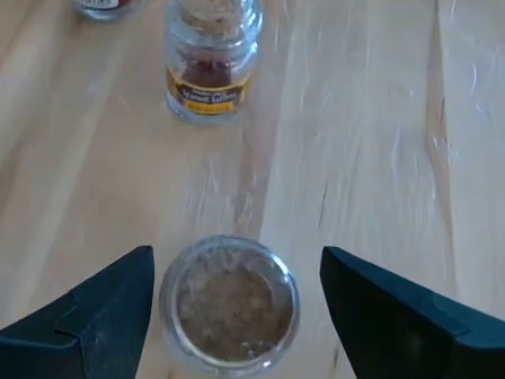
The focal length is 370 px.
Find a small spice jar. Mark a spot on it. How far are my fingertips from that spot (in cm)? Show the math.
Where the fingertips would meet: pixel (239, 261), depth ≈ 10.9 cm
Small spice jar: pixel (212, 27), depth ≈ 13.5 cm
Forward = object depth - fingertip depth = 13.5 - 10.9 = 2.6 cm
Right of the fingertips ≈ -0.7 cm
Down from the fingertips ≈ -8.3 cm
Distance = √(forward² + right² + down²) = √(2.6² + (-0.7)² + (-8.3)²) = 8.7 cm
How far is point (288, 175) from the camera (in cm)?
17.4
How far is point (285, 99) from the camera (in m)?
0.19
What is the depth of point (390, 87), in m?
0.20
